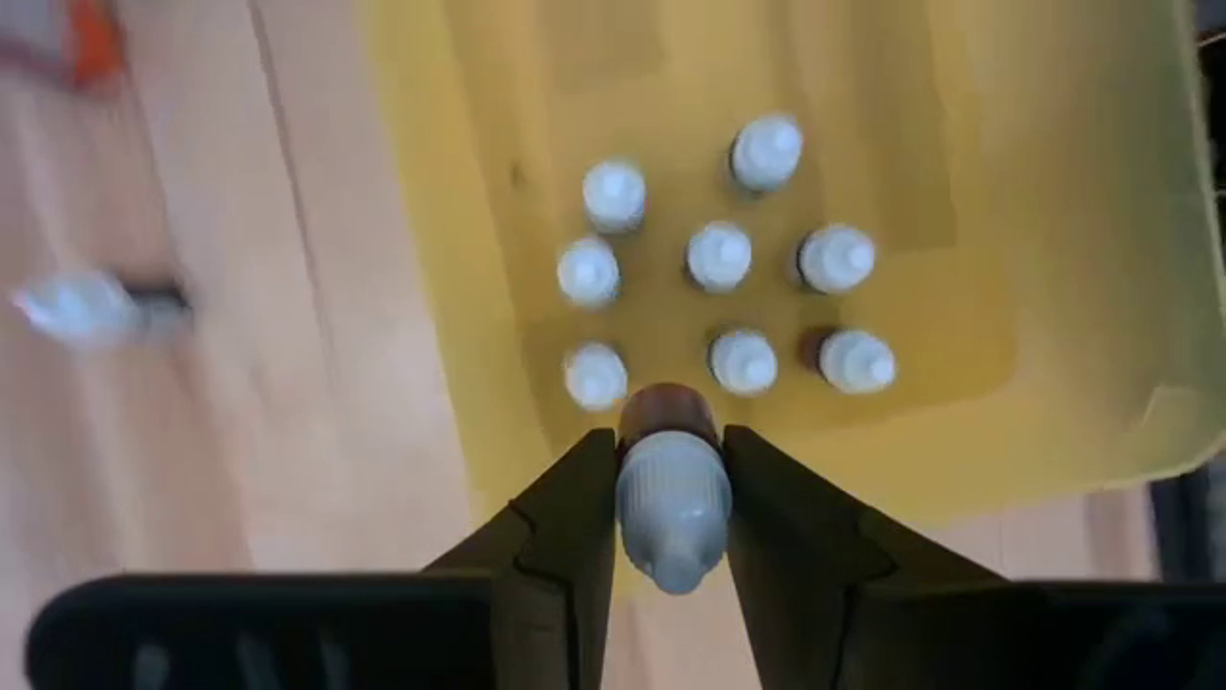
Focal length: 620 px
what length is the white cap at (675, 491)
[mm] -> I'd say 22 millimeters.
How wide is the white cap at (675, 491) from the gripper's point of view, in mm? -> That'd be about 15 millimeters.
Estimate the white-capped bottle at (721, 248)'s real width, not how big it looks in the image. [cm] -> Roughly 1.9 centimeters.
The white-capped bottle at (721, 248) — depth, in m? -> It's roughly 0.170 meters from the lens.
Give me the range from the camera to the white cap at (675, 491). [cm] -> The white cap at (675, 491) sits about 8.4 centimeters away.
